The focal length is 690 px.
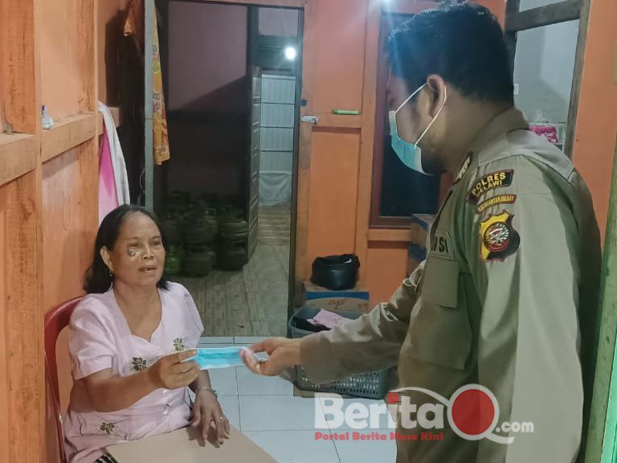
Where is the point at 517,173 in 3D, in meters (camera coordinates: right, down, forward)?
(0.31, -0.09, 1.02)

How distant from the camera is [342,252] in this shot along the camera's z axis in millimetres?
4461

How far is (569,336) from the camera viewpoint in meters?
0.95

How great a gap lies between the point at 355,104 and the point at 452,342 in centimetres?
328

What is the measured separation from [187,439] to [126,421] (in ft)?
0.55

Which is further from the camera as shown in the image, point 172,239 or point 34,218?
point 172,239

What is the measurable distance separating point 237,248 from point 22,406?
4.64m

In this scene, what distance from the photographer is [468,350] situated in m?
1.15

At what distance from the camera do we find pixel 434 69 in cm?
129

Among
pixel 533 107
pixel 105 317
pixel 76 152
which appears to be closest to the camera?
pixel 105 317

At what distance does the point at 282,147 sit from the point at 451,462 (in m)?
7.57

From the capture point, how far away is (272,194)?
8988mm

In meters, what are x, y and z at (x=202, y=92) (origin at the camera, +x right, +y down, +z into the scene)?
(-1.10, -1.46, 7.23)

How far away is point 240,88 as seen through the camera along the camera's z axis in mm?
7336

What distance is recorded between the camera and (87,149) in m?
2.37

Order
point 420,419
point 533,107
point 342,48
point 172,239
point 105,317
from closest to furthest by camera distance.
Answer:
point 420,419 → point 105,317 → point 533,107 → point 342,48 → point 172,239

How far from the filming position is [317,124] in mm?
4265

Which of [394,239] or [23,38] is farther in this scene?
[394,239]

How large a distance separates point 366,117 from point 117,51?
154cm

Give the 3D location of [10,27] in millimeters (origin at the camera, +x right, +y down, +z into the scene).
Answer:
(-539, -369, 1260)

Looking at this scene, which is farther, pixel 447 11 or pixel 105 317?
pixel 105 317

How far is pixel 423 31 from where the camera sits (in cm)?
129

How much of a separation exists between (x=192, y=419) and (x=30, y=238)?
0.81 m
